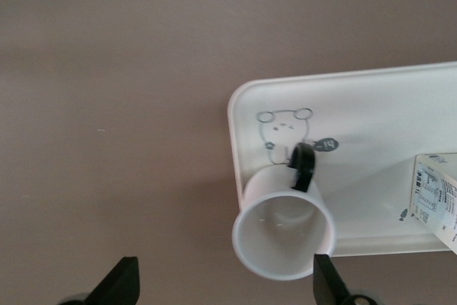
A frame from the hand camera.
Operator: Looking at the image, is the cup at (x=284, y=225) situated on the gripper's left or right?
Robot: right
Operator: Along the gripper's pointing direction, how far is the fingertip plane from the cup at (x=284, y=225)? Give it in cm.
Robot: 19.3 centimeters
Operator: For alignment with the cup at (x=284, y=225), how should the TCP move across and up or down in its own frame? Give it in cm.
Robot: right: 5.6 centimeters and down: 4.6 centimeters
